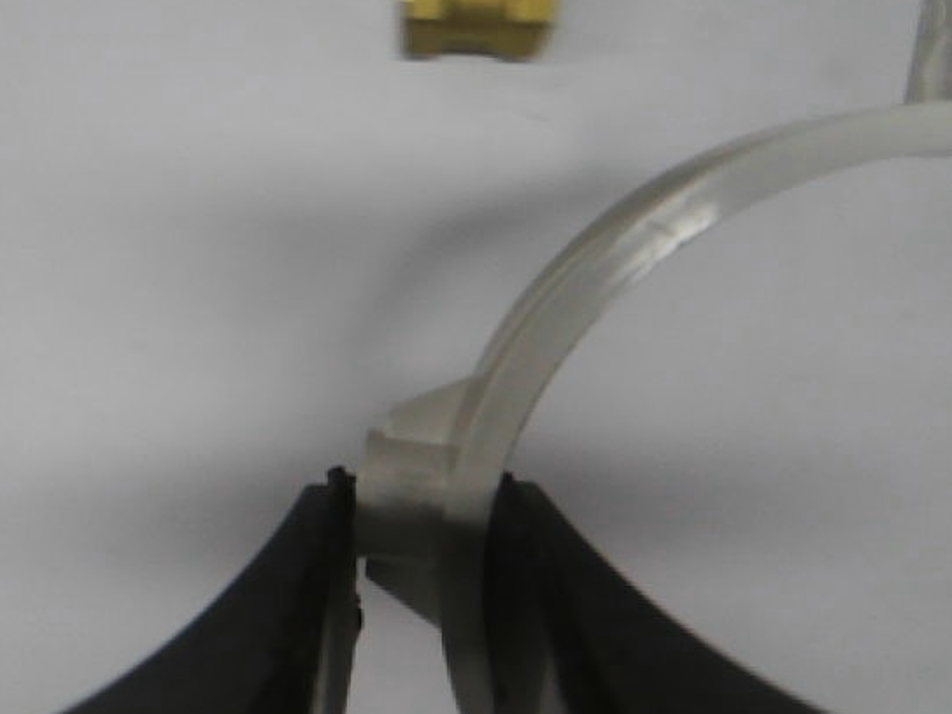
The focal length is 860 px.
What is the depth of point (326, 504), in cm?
11.4
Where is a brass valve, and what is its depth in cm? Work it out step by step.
Location: (477, 7)
Endpoints: (404, 11), (556, 11)
Apparent size = 556 - 404 = 152 px
Real size ≈ 3.5 cm
Distance = focal length · real size / apparent size = 860 · 3.5 / 152 = 19.8 cm
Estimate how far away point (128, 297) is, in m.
0.213
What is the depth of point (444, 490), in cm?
11.8
